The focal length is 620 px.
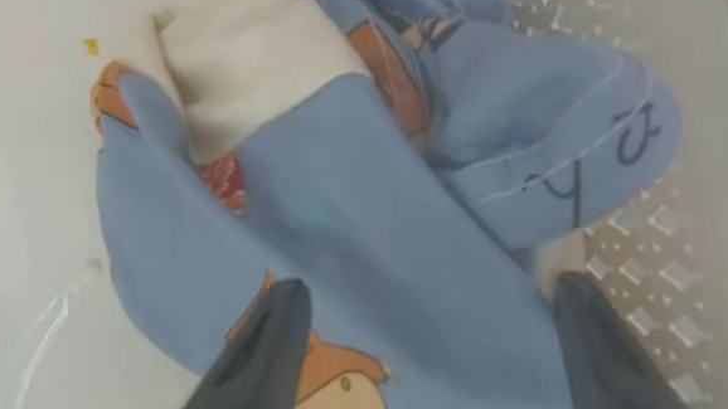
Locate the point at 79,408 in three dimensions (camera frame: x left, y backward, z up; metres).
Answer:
(0.084, -0.199, -0.061)

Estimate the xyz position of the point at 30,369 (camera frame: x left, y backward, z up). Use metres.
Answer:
(0.098, -0.198, -0.049)

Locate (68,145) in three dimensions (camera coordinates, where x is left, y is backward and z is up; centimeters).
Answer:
(8.8, -19.8, 1.8)

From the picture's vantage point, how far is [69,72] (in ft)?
0.64

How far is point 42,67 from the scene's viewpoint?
0.19 m

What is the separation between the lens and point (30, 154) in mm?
197

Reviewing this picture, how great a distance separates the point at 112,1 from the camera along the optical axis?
19.0cm

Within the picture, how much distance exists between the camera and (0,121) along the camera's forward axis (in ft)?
0.64

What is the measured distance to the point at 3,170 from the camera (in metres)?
0.20

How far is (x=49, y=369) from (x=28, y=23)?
0.10 metres

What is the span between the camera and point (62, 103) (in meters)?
0.20

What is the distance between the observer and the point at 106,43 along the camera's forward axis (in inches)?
7.67

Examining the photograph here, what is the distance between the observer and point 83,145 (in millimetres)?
199
